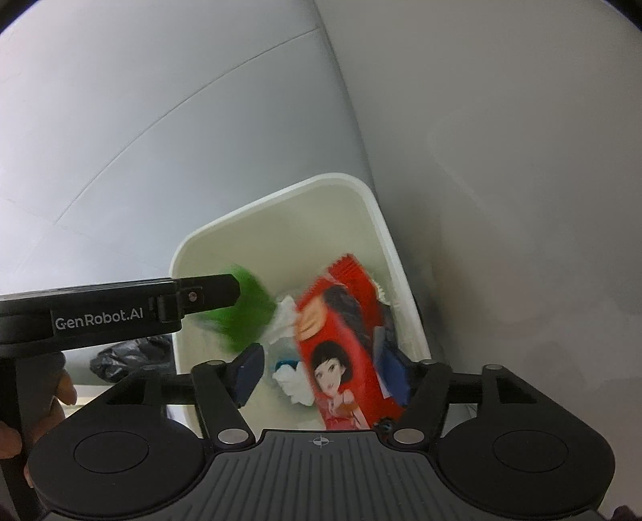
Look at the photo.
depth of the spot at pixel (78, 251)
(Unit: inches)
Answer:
That's 10.5 inches.
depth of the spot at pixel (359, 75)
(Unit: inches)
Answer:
That's 9.0 inches.
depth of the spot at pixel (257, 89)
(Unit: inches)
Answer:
That's 8.2 inches.
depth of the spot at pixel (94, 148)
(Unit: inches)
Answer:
That's 7.1 inches.
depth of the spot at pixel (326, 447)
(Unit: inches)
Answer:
That's 2.1 inches.
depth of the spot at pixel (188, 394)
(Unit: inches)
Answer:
That's 3.0 inches.
